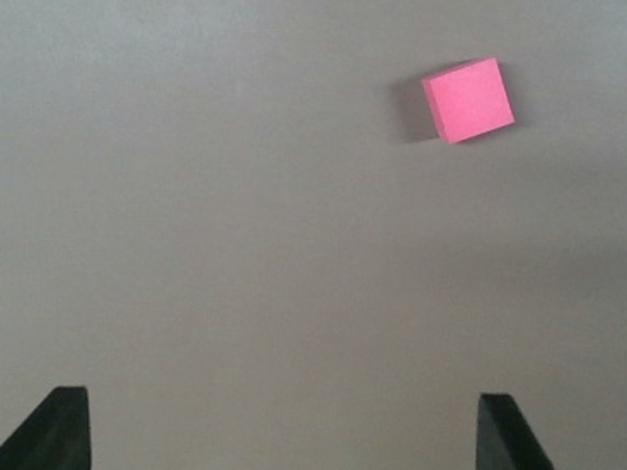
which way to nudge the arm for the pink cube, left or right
right
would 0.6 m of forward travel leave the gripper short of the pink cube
no
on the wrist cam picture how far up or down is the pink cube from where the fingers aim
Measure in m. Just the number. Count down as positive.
-0.092
